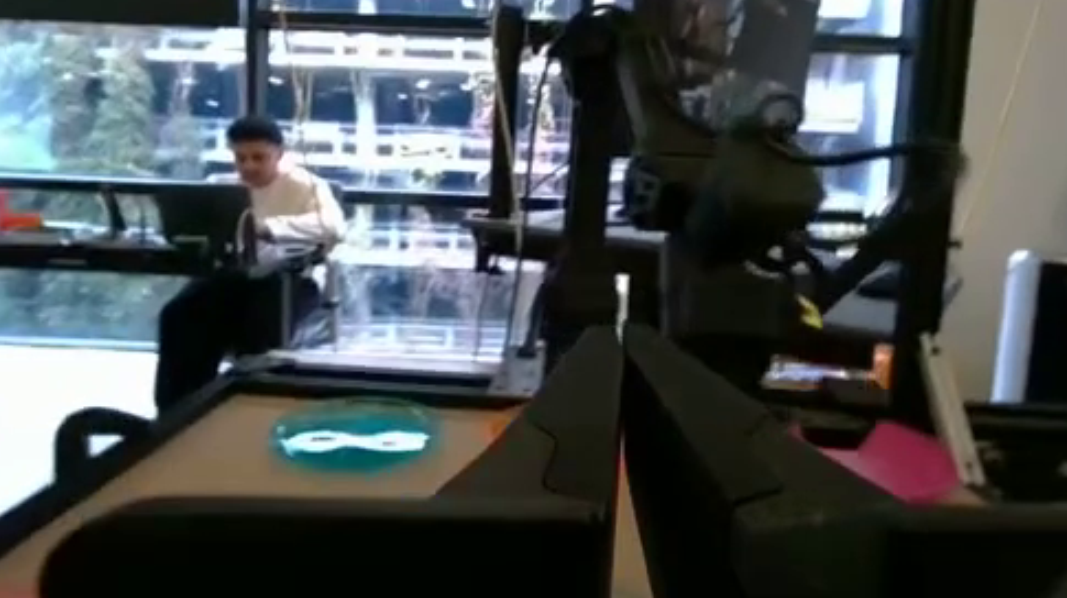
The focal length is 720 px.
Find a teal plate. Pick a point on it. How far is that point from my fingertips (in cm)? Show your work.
Where the fingertips would meet: at (613, 354), depth ≈ 11.0 cm
Teal plate: at (357, 434), depth ≈ 66.5 cm
Ahead = object depth − fingertip depth = 66.5 − 11.0 = 55.5 cm
Right of the fingertips ≈ -18.8 cm
Down from the fingertips ≈ 17.2 cm
Distance = √(ahead² + right² + down²) = √(55.5² + (-18.8)² + 17.2²) = 61.1 cm
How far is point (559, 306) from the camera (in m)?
0.736
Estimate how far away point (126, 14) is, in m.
3.004
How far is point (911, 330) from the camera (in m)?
0.733
